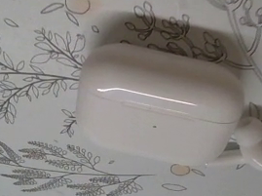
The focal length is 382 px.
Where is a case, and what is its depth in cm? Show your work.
Location: (160, 104)
Edge pixels: (79, 87), (240, 124)
Span in pixels = sqrt((240 - 79)**2 + (124 - 87)**2) = 165 px
Real span ~ 5.8 cm
Distance = focal length * real span / span in pixels = 382 * 5.8 / 165 = 13.4 cm
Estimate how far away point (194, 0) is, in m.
0.131
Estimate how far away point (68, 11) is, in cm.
13.8
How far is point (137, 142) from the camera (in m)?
0.139
